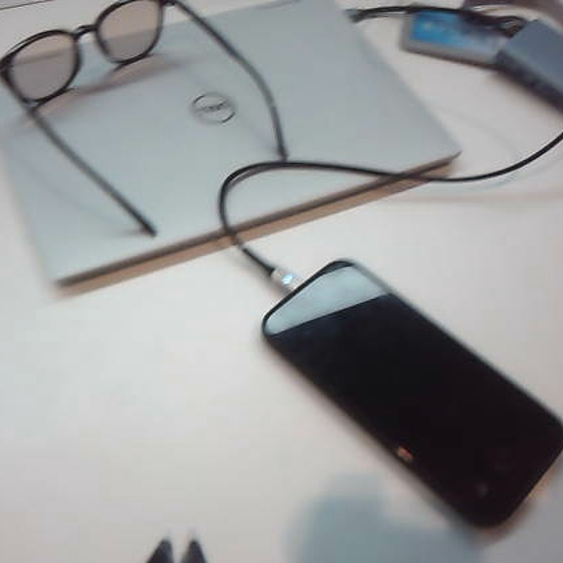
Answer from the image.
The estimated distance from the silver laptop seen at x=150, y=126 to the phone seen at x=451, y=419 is 27.7 cm.
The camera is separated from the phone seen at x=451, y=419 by 32.3 cm.
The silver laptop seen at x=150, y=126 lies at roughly 42.4 cm from the camera.
